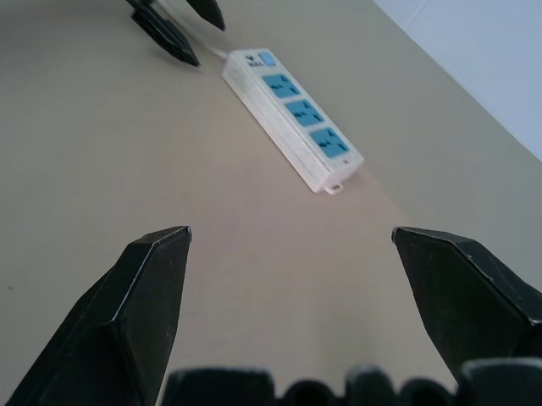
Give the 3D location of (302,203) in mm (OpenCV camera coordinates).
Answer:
(35, 1, 322)

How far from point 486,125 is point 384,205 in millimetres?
356

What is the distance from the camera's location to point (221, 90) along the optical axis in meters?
0.366

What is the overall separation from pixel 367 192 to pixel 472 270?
0.307 meters

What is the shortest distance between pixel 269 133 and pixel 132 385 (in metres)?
0.303

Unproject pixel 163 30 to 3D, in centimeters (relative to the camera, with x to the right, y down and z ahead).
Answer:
(-10.0, -16.7, 32.2)

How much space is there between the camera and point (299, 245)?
292mm

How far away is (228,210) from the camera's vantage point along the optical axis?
11.22 inches

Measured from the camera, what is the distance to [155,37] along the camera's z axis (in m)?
0.329

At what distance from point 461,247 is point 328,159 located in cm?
24.7

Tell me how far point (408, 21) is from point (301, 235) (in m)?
0.512

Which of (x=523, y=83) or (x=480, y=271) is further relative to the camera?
(x=523, y=83)

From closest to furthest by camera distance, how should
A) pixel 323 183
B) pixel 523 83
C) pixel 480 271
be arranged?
pixel 480 271 → pixel 323 183 → pixel 523 83

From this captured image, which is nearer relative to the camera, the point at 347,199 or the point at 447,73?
the point at 347,199

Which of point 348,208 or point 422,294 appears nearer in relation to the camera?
point 422,294

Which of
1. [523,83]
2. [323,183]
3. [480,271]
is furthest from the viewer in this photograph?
[523,83]

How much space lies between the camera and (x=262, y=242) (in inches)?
11.05

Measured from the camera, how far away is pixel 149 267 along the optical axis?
0.070 metres

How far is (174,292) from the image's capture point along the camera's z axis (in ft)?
0.290

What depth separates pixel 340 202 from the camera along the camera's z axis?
13.45 inches

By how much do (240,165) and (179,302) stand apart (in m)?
0.234

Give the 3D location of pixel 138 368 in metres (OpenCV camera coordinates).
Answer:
(-0.024, 0.032, 0.063)

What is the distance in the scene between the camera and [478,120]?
0.574 meters
